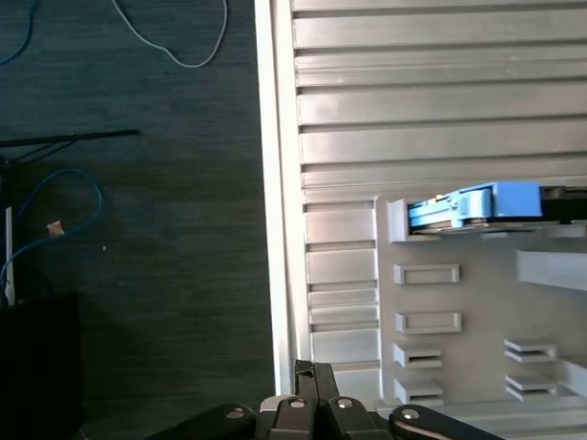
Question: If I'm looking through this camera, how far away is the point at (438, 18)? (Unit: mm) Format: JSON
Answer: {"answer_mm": 392}

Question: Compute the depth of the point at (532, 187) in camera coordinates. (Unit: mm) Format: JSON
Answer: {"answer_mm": 223}

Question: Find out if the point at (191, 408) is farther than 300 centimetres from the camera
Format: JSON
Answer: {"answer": false}

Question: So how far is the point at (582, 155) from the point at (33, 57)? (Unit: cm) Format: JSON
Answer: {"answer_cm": 148}

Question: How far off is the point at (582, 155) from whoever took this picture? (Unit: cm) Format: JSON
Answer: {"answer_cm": 39}

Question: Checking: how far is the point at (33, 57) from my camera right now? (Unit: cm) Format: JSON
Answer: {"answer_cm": 122}

